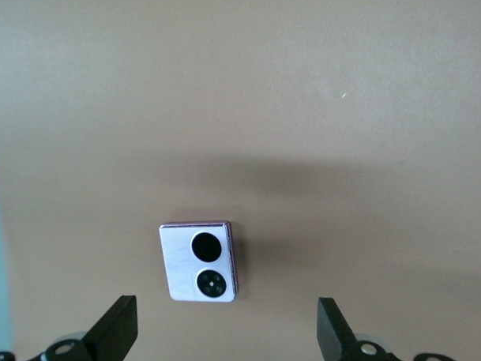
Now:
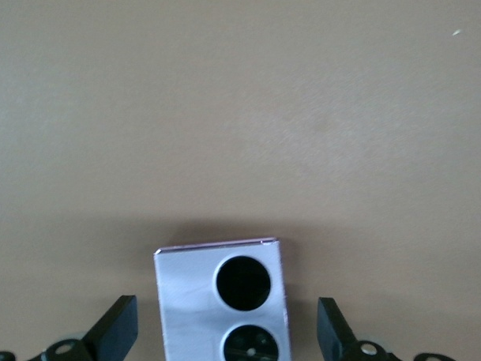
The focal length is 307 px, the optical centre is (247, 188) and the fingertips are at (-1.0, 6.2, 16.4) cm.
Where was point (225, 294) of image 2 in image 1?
[197, 252]
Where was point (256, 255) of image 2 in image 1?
[212, 233]
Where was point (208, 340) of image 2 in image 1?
[189, 276]
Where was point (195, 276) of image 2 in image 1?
[180, 241]
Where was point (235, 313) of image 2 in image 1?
[202, 262]
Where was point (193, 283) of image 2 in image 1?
[180, 245]
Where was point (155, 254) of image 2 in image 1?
[160, 228]
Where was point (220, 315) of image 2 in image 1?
[195, 263]
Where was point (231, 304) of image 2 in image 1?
[200, 258]
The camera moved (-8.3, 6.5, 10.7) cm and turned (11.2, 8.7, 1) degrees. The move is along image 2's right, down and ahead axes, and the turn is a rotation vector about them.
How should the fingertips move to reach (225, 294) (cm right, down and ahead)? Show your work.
Same point in image 1: (197, 252)
Lens distortion: small
Corrected for the turn = (197, 252) rotated by (-11.2, -8.7, -1) degrees = (144, 324)
Disparity in x = 144 - 225 = -81 px
Pixels from centre = 144 - 247 = -103 px
Depth = (focal length * move right - pixels from centre * move ahead) / disparity = (307 * (-8.3) - (-103) * 10.7) / (-81) = (-2548.1 - (-1102.1)) / (-81) = -1446 / (-81) = 17.9 cm
Right of the camera = (x - centre x) * depth / focal length = (225 - 247) * 17.9 / 307 = -1.3 cm
Down from the camera = (y - centre y) * depth / focal length = (294 - 188) * 17.9 / 307 = 6.2 cm
Offset = (right, down, depth) - fingertips = (-1.3, 6.2, 17.9) - (-1.0, 6.2, 16.4) = (-0.3, 0.0, 1.5) cm
Between the fingers? maybe
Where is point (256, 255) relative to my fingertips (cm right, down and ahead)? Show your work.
Same point in image 1: (212, 233)
Lens distortion: small
Corrected for the turn = (212, 233) rotated by (-11.2, -8.7, -1) degrees = (162, 301)
Disparity in x = 162 - 256 = -94 px
Pixels from centre = 162 - 247 = -85 px
Depth = (focal length * move right - pixels from centre * move ahead) / disparity = (307 * (-8.3) - (-85) * 10.7) / (-94) = (-2548.1 - (-909.5)) / (-94) = -1638.6 / (-94) = 17.4 cm
Right of the camera = (x - centre x) * depth / focal length = (256 - 247) * 17.4 / 307 = 0.5 cm
Down from the camera = (y - centre y) * depth / focal length = (255 - 188) * 17.4 / 307 = 3.8 cm
Offset = (right, down, depth) - fingertips = (0.5, 3.8, 17.4) - (-1.0, 6.2, 16.4) = (1.5, -2.4, 1.0) cm
Between the fingers? no
